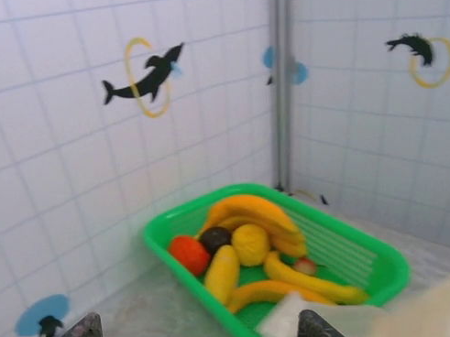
The width of the lemon is 61 millimetres.
The lemon has a depth from the camera of 621 millimetres.
In this image, the depth of the green basket is roughly 548 millimetres.
